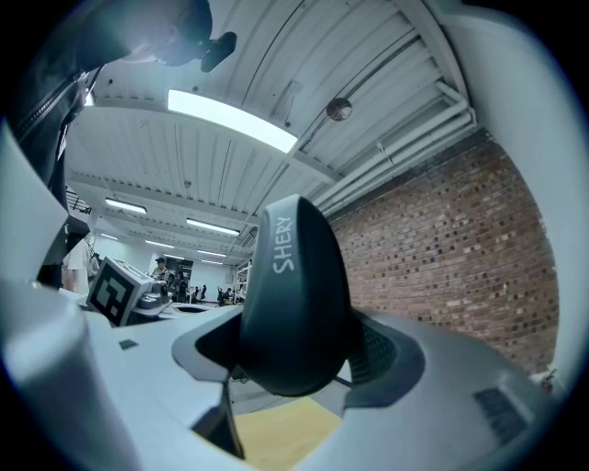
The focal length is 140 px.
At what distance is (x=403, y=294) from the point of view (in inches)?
44.03

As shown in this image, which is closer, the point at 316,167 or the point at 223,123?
the point at 223,123

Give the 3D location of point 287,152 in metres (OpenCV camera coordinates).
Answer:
(-0.074, -0.819, 1.213)

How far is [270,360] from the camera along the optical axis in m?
0.083

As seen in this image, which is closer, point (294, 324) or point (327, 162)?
point (294, 324)

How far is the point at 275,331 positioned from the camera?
0.088 metres

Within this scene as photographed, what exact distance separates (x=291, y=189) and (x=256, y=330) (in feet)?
7.735

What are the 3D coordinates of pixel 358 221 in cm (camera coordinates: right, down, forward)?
(85.8, -22.1, 179.2)

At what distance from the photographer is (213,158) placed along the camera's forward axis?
5.262ft

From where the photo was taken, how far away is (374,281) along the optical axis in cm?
143.0

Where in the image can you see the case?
(294, 294)

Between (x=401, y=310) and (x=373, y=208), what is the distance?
1.223 metres

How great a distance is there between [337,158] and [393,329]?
1.990 metres

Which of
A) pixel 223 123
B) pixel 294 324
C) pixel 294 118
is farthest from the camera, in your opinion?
pixel 294 118

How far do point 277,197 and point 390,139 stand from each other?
1957mm

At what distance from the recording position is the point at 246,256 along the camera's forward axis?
460.1cm

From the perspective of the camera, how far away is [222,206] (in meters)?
2.719

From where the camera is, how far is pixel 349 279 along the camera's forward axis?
173.0cm
